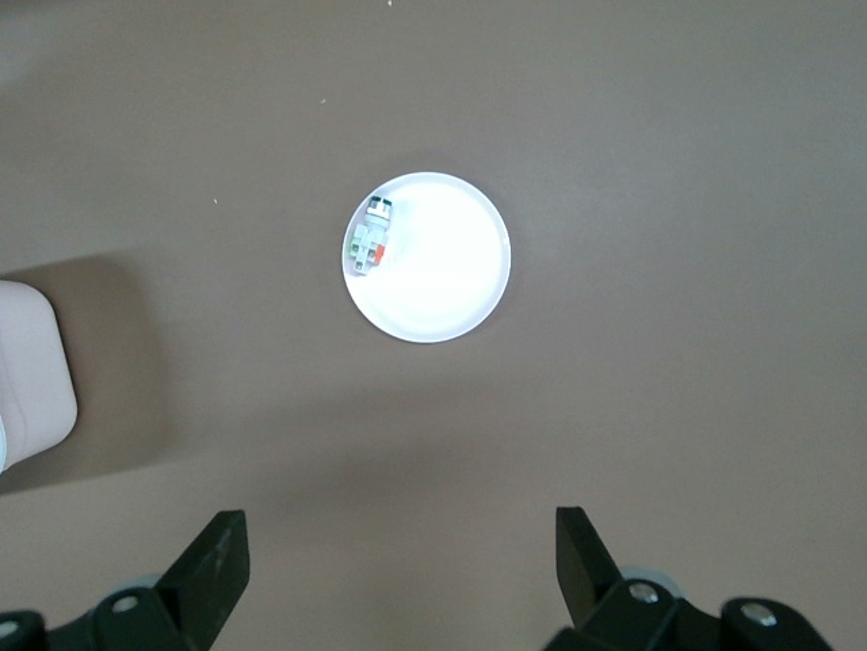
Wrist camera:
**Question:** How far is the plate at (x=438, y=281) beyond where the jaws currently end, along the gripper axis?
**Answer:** 43.5 centimetres

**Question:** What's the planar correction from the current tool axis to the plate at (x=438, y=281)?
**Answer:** right by 1.7 centimetres / up by 6.2 centimetres

